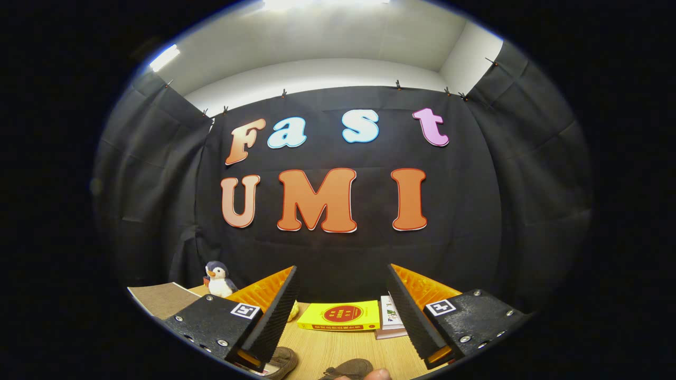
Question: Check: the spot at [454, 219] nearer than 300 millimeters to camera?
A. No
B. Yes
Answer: A.

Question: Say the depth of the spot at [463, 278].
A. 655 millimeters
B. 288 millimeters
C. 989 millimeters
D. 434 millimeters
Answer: A.

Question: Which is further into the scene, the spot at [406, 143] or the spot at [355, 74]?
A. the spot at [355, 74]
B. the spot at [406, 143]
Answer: A.

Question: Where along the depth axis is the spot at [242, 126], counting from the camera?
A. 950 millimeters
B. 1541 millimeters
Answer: A.

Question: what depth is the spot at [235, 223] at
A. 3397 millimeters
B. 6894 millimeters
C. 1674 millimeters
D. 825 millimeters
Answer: D.

